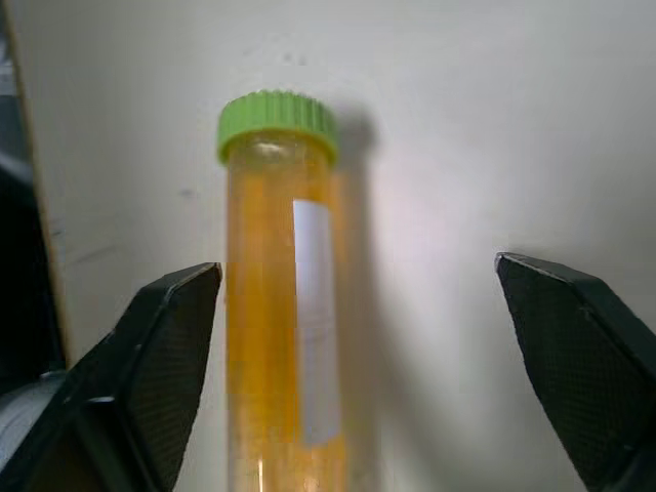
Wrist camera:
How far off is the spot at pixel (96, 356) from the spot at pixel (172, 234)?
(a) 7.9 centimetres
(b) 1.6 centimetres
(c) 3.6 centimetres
(a) 7.9 centimetres

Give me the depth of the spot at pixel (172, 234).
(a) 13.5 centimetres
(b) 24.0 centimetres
(a) 13.5 centimetres

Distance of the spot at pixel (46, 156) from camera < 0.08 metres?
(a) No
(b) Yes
(a) No

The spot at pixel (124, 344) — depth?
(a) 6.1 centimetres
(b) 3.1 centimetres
(a) 6.1 centimetres

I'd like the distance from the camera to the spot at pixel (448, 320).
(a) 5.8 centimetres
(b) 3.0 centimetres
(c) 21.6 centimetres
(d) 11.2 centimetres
(d) 11.2 centimetres

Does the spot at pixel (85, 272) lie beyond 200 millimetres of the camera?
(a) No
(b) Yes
(a) No

